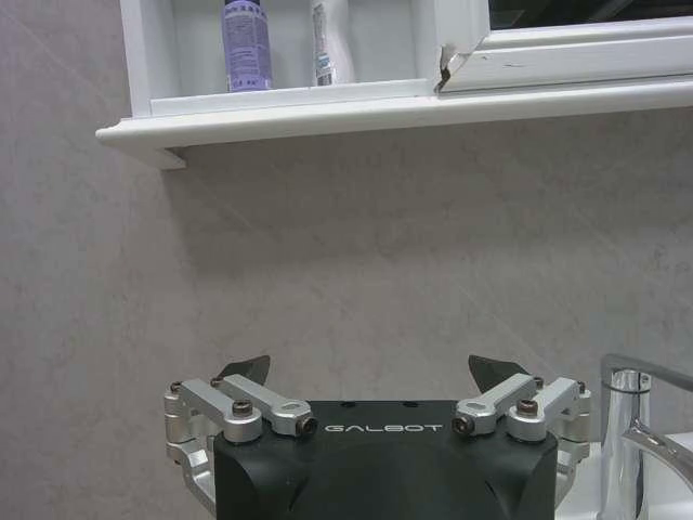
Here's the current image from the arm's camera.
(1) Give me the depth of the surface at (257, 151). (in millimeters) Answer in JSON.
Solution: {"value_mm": 488}
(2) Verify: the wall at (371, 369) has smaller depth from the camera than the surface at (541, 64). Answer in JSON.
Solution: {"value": false}
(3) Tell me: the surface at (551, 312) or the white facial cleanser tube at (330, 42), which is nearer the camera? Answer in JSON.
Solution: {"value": "white facial cleanser tube at (330, 42)"}
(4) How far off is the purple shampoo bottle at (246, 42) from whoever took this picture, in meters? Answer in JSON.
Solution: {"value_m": 0.404}
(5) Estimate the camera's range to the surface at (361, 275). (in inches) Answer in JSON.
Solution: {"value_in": 19.6}
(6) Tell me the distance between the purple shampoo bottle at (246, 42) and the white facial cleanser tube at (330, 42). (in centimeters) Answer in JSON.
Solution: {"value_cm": 8.6}
